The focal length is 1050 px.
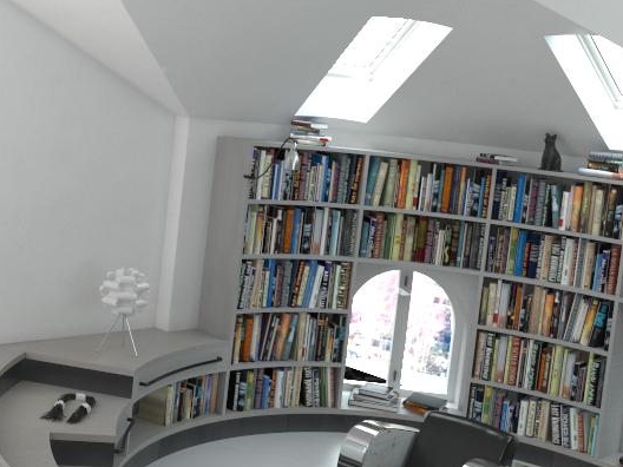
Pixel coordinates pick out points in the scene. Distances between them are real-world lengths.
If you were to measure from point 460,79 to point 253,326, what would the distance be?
2.22 m

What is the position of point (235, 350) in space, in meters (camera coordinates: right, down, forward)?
(-0.53, 0.81, 7.28)

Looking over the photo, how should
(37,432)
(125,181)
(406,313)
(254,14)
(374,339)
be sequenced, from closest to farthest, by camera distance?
1. (37,432)
2. (254,14)
3. (125,181)
4. (406,313)
5. (374,339)

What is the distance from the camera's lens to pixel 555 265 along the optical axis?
7.51m

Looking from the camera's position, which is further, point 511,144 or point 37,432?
point 511,144

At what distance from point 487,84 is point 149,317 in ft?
9.20

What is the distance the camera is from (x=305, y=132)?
24.1 ft

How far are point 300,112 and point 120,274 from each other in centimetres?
189

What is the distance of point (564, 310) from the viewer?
7484 millimetres

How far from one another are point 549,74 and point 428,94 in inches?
33.5

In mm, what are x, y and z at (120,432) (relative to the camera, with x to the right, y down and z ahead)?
(-1088, 1132, 5986)

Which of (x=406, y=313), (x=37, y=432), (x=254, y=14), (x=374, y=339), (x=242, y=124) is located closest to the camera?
(x=37, y=432)

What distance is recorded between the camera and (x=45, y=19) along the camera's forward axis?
6.04 m

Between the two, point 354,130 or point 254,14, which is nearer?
point 254,14

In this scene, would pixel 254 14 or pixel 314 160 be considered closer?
pixel 254 14

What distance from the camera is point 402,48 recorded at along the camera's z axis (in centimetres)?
721

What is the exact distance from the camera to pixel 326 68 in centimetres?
688

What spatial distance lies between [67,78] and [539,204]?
11.1 feet

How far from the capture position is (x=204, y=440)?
23.4ft

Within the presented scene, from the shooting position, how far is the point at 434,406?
7.81 meters

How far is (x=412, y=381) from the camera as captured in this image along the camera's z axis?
2505 cm

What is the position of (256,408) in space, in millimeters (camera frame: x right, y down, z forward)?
(-390, 1226, 7441)

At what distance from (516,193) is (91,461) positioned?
3.63 metres
